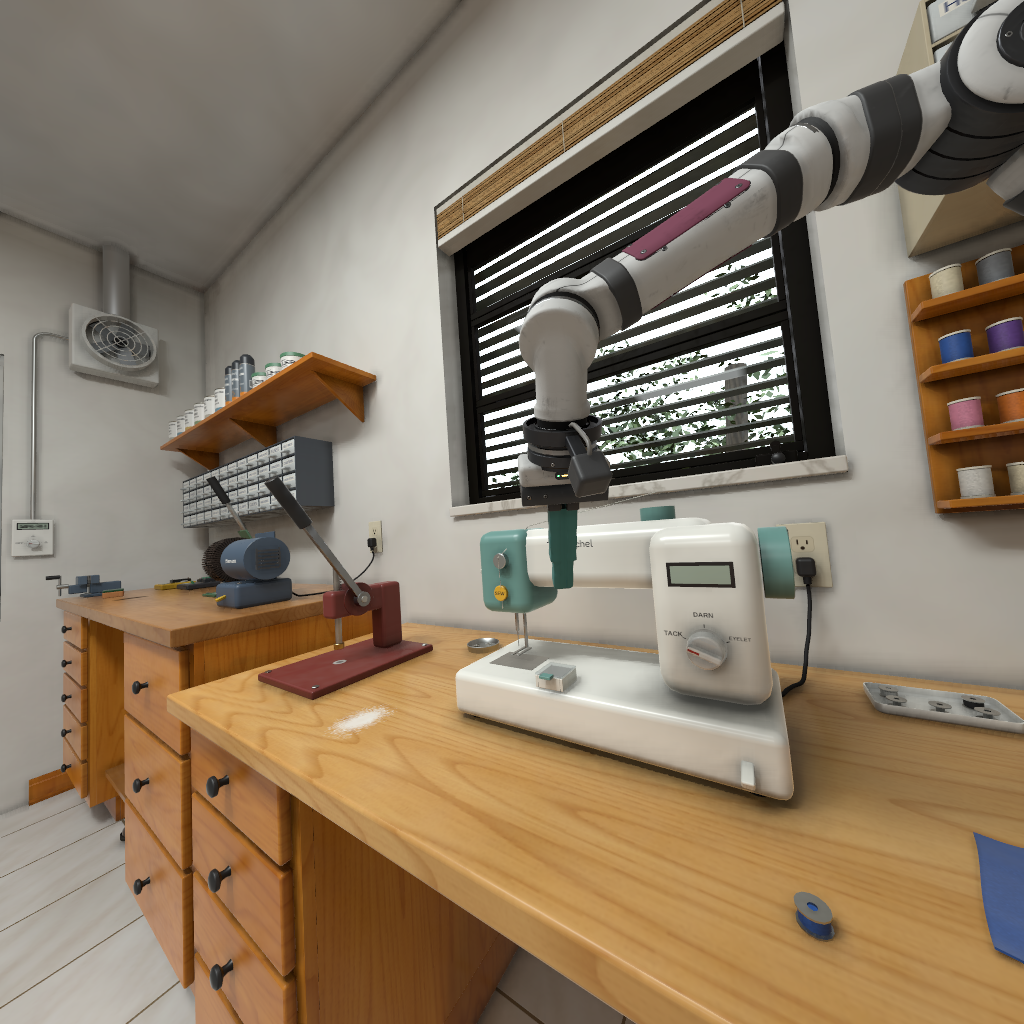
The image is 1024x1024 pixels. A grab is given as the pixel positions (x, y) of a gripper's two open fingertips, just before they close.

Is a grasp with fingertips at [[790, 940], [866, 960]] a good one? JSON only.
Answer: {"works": false, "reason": "slips"}

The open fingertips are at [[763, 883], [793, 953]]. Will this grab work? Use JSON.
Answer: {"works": false, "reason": "misses"}

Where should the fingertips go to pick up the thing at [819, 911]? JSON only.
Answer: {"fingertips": [[776, 905], [857, 939]]}

